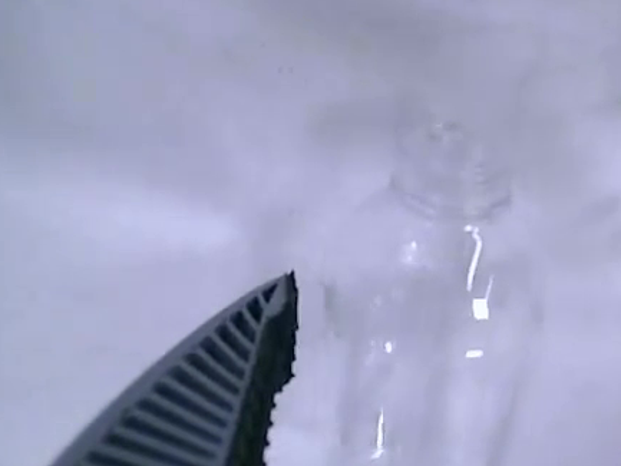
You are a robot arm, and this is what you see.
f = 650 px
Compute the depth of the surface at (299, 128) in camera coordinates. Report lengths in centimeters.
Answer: That's 12.8 centimeters.
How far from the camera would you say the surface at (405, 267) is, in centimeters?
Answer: Approximately 14.5 centimeters.
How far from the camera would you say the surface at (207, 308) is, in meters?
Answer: Around 0.155 meters.
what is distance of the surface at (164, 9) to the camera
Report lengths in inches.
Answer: It's about 4.6 inches away.
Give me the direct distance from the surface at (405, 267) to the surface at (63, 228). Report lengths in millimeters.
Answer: Somewhere around 75 millimeters.
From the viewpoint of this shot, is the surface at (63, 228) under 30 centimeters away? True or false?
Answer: True
